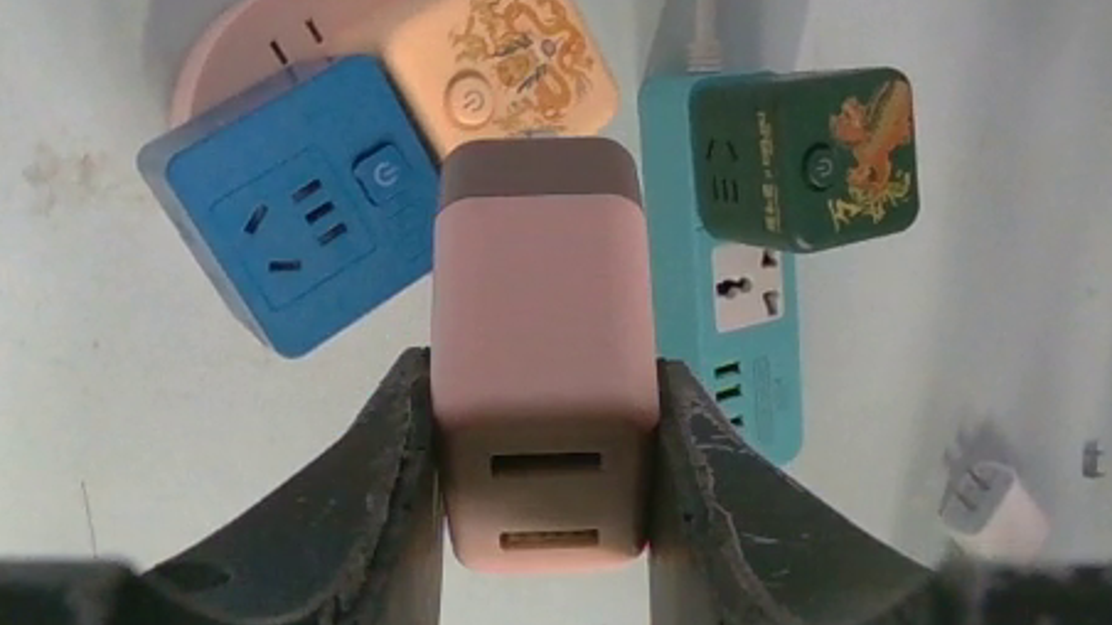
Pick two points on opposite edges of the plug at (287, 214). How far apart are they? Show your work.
Physical size: about 6.3 cm
Edge pixels: (200, 262), (422, 140)
Size in pixels = sqrt((422 - 200)^2 + (262 - 140)^2) = 253 px
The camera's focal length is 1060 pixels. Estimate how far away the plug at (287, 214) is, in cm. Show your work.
Depth = focal length * physical size / size in pixels = 1060 * 6.3 / 253 = 26.4 cm
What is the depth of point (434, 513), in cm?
10.8
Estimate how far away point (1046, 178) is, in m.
0.538
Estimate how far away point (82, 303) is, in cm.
31.9
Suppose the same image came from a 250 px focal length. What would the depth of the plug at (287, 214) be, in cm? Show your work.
Depth = focal length * physical size / size in pixels = 250 * 6.3 / 253 = 6.2 cm
